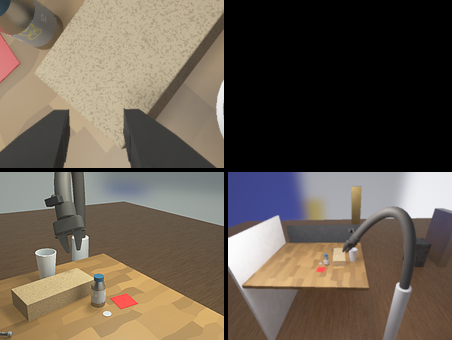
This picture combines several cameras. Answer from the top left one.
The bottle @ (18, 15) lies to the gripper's left.
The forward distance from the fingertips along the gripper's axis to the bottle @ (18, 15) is 4.5 in.
